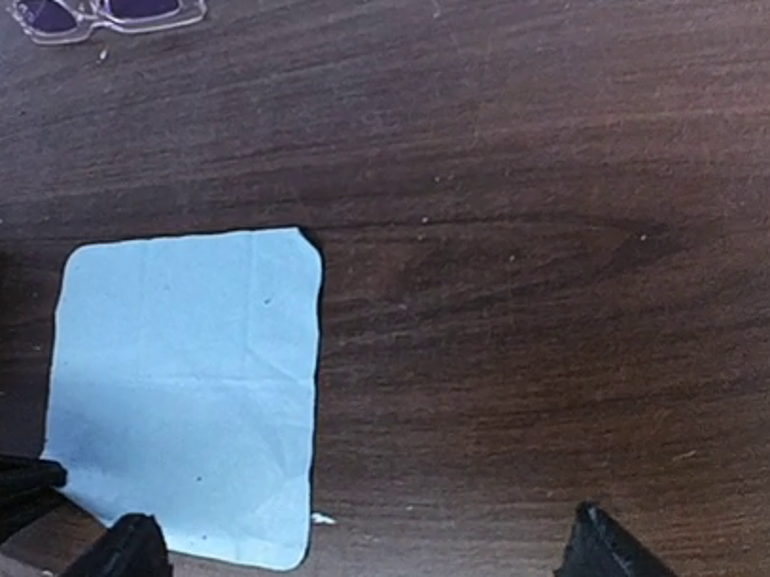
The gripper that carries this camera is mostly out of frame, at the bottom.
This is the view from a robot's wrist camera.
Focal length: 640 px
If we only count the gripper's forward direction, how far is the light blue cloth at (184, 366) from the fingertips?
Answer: About 14.3 centimeters.
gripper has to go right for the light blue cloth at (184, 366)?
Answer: no
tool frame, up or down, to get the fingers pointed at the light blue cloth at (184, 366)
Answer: Down.
